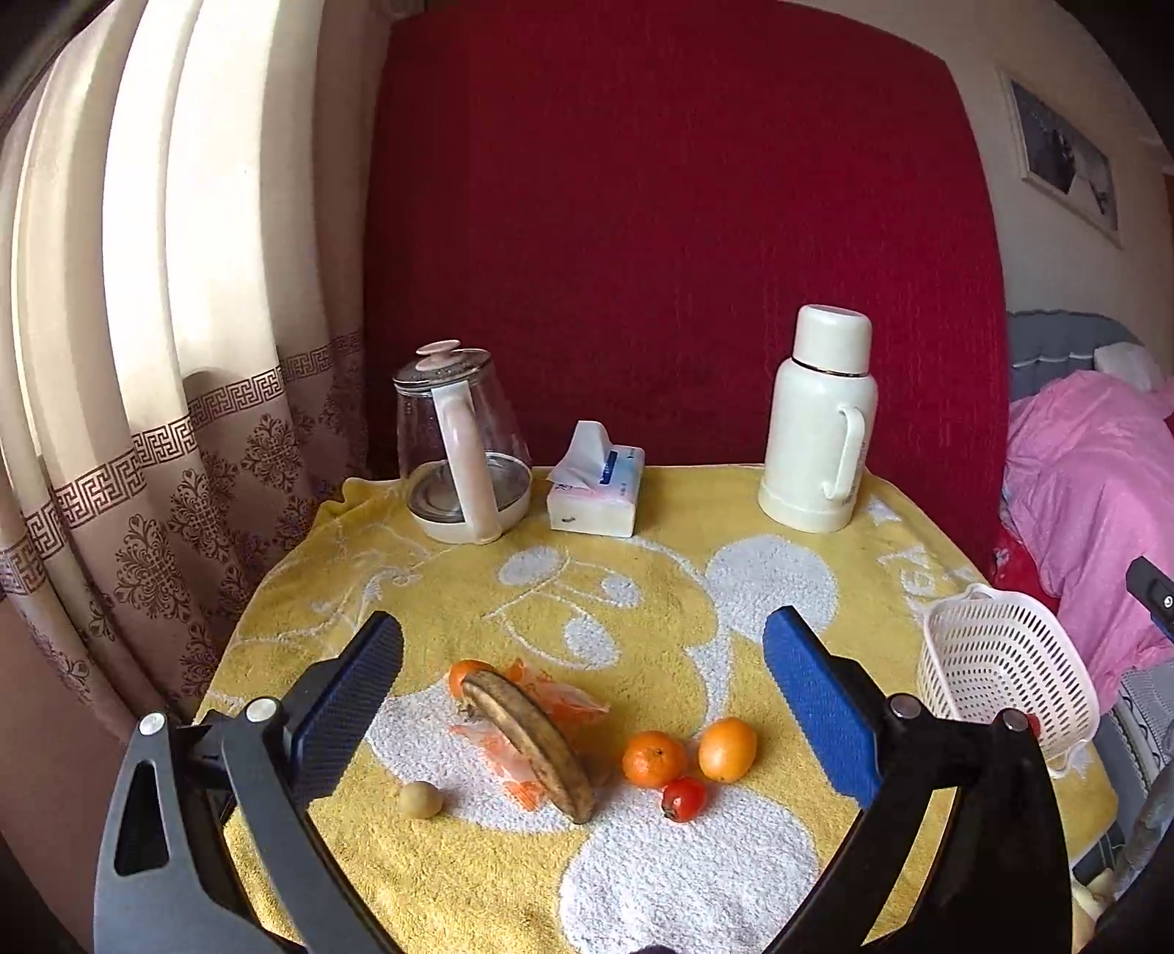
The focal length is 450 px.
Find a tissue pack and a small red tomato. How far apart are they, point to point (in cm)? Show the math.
Tissue pack: pixel (596, 478), depth ≈ 49.4 cm
Small red tomato: pixel (682, 803), depth ≈ 21.0 cm
Offset in the image plane ≈ 19.6 cm
Depth offset = 49.4 − 21.0 = 28.4 cm
Straight-line distance = √(offset in the image plane² + depth offset²) = √(19.6² + 28.4²) = 34.5 cm
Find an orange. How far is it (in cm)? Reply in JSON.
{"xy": [654, 756], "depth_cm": 23.3}
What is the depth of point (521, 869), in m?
0.190
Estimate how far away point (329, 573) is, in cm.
42.9
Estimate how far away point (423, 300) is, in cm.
99.0
